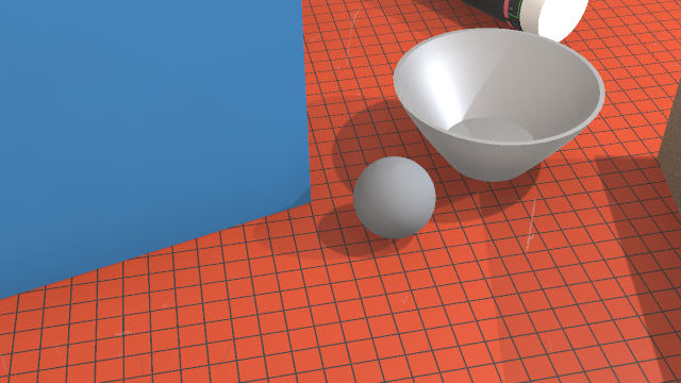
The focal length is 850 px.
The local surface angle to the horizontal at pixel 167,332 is 0 degrees.
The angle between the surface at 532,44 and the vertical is 25 degrees.
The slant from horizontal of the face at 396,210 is 66 degrees.
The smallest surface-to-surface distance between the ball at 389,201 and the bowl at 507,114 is 0.6 inches.
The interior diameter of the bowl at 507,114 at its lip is 4.0 inches.
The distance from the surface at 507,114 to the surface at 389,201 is 4.8 inches.
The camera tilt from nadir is 49 degrees.
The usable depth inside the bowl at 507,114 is 1.6 inches.
